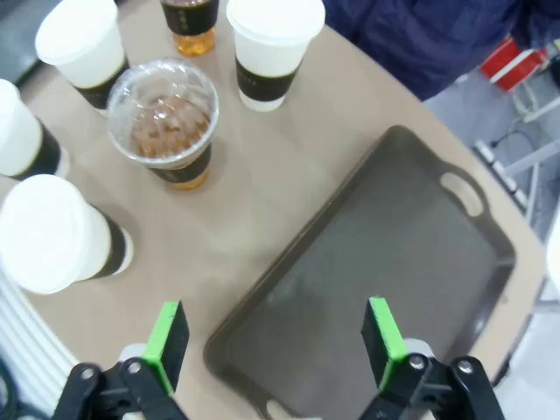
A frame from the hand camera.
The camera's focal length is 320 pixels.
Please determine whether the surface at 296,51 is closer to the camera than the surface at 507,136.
Yes.

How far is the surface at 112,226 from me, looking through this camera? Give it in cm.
28.1 cm from the camera.

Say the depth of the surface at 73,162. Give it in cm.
It's 35.0 cm away.

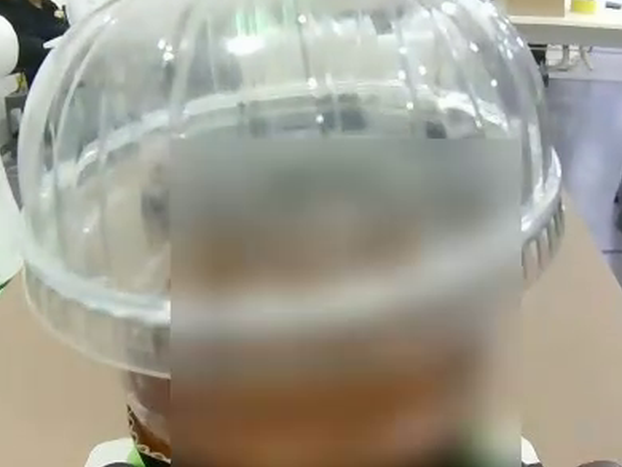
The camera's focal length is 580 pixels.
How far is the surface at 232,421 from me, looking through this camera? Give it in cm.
8.6 cm from the camera.

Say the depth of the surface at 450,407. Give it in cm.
It's 8.9 cm away.

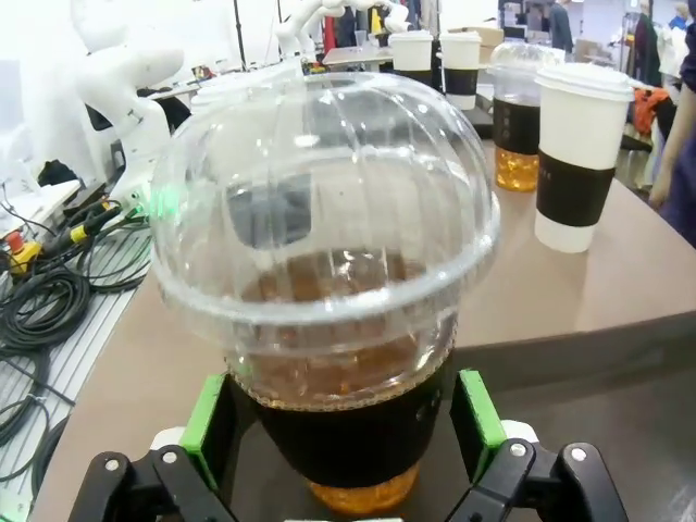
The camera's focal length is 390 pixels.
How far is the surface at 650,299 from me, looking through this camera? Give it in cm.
26.7 cm from the camera.

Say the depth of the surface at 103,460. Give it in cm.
It's 7.8 cm away.

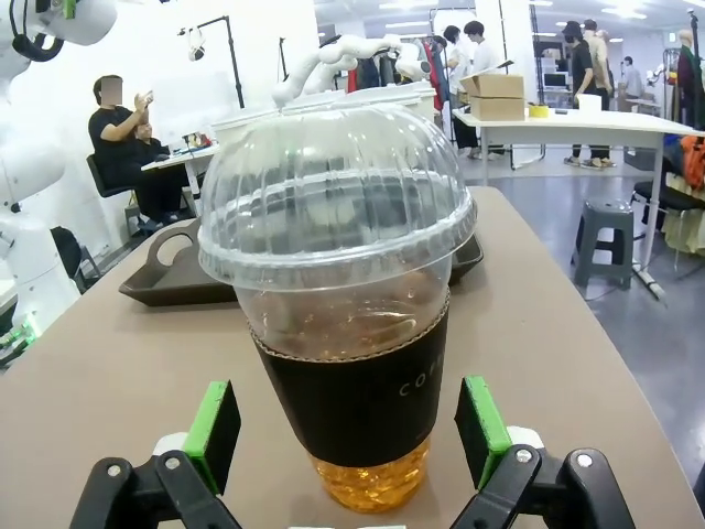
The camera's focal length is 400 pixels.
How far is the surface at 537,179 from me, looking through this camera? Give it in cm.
358.1 cm from the camera.

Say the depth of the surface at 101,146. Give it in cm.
It's 235.5 cm away.

